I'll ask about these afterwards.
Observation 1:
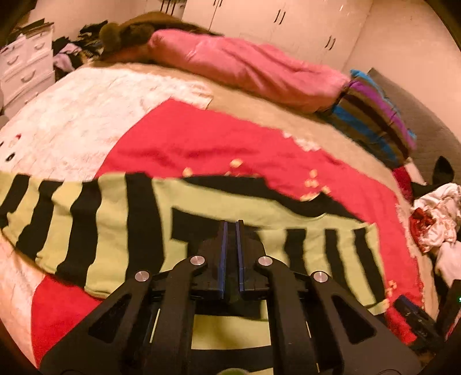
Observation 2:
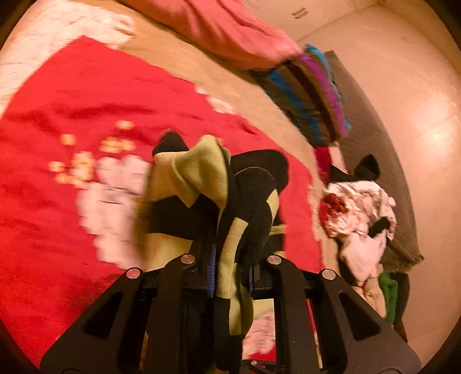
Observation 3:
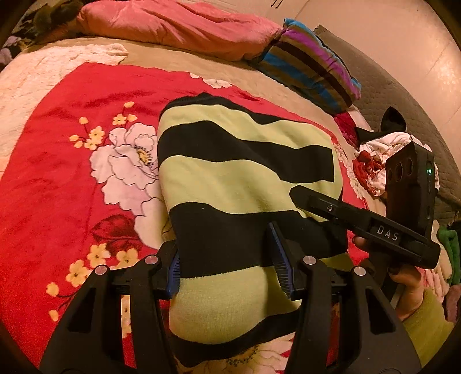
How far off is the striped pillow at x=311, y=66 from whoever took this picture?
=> The striped pillow at x=311, y=66 sits 0.642 m from the camera.
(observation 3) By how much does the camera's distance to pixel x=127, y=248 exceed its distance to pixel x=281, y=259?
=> Subtracting the depth of pixel x=281, y=259 from that of pixel x=127, y=248 gives 0.075 m.
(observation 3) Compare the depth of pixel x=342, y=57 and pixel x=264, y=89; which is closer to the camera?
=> Measured from the camera, the closer of pixel x=342, y=57 and pixel x=264, y=89 is pixel x=264, y=89.
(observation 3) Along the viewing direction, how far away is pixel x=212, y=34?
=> Pixel x=212, y=34 appears at a camera distance of 0.475 m.
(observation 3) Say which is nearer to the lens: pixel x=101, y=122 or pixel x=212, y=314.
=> From the camera's viewpoint, the closer of pixel x=101, y=122 and pixel x=212, y=314 is pixel x=212, y=314.
